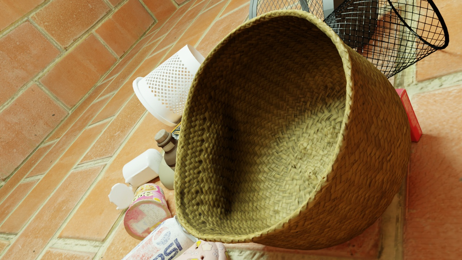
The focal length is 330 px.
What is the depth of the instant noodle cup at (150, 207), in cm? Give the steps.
Edge pixels: (124, 226), (164, 195)
Real span ≈ 11.3 cm
Span in pixels = sqrt((164 - 124)^2 + (226 - 195)^2) = 51 px
Distance = focal length * real span / span in pixels = 330 * 11.3 / 51 = 73.1 cm
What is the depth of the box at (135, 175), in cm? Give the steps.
Edge pixels: (159, 151), (110, 201)
Real span ≈ 18.8 cm
Span in pixels = sqrt((159 - 110)^2 + (201 - 151)^2) = 70 px
Distance = focal length * real span / span in pixels = 330 * 18.8 / 70 = 88.6 cm
